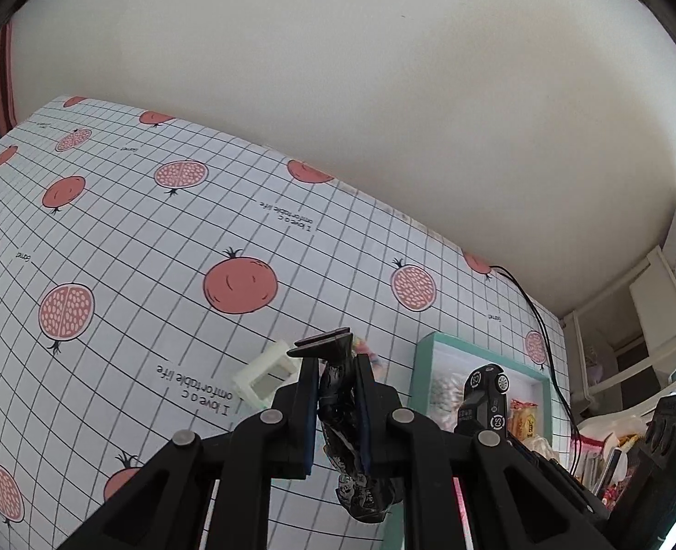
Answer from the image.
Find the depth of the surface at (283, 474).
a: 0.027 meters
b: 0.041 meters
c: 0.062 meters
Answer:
c: 0.062 meters
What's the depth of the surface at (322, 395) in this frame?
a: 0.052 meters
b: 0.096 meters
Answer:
b: 0.096 meters
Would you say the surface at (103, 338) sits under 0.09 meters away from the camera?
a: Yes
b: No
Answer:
b: No
